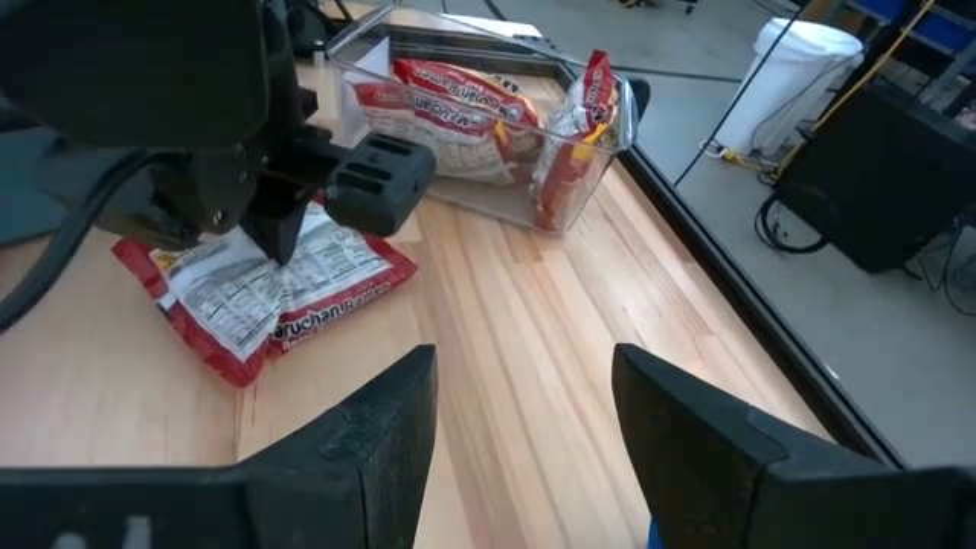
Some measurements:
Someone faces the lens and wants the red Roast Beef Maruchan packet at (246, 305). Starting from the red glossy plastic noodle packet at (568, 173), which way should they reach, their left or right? right
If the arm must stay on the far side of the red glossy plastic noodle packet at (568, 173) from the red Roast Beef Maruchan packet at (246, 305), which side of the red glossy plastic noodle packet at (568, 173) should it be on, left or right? right
